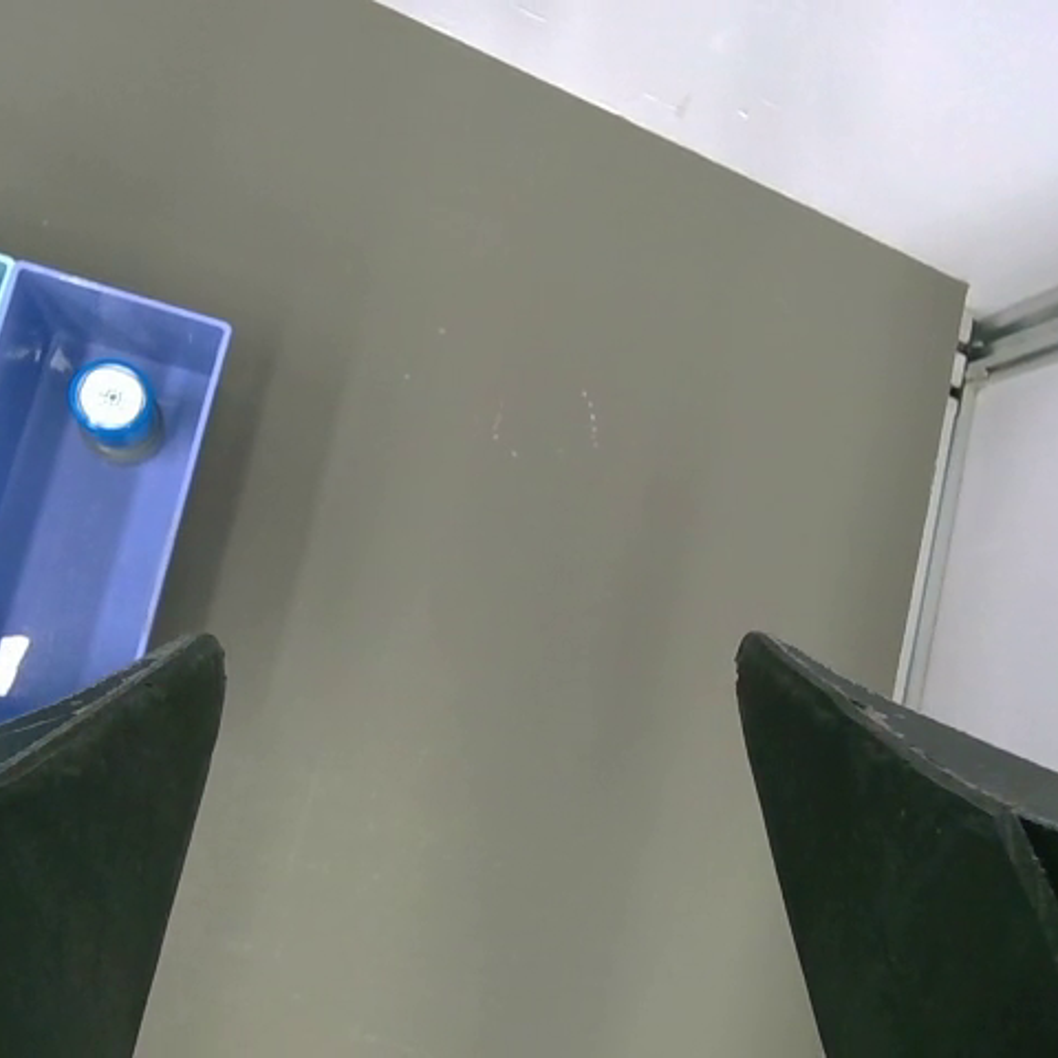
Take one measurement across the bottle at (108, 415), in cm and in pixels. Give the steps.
True size ≈ 2.9 cm
Endpoints: (88, 436), (147, 377)
Apparent size = sqrt((147 - 88)^2 + (436 - 377)^2) = 83 px
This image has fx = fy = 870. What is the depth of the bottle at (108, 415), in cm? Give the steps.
Distance = focal length * true size / apparent size = 870 * 2.9 / 83 = 30.4 cm
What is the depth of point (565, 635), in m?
0.415
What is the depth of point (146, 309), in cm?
30.9
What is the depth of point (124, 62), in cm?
38.1
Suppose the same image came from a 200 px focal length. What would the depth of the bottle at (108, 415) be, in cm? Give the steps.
Distance = focal length * true size / apparent size = 200 * 2.9 / 83 = 7.0 cm
